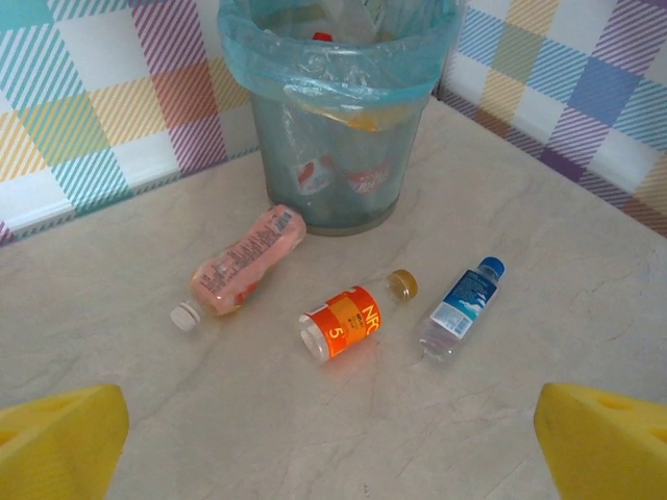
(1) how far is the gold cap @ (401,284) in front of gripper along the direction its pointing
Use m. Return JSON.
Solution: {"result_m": 0.366}
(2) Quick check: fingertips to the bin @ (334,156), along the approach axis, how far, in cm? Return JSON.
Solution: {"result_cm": 42.1}
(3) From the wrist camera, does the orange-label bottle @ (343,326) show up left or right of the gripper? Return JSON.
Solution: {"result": "right"}
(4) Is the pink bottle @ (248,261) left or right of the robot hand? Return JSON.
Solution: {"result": "left"}
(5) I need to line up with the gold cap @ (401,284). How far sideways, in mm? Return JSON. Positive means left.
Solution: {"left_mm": -91}
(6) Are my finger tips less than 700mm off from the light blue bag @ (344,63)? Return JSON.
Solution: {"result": true}
